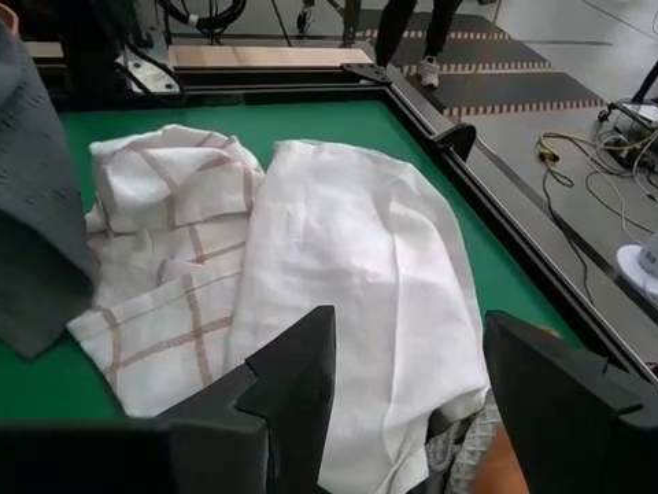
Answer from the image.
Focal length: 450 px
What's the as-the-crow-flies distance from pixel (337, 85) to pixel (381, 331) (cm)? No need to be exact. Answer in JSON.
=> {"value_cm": 47}
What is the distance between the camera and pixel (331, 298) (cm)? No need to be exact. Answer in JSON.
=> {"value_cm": 29}
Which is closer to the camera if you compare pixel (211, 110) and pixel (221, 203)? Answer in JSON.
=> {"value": "pixel (221, 203)"}
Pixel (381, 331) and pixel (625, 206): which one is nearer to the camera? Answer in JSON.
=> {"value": "pixel (381, 331)"}
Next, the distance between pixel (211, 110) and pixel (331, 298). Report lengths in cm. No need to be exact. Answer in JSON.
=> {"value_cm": 38}
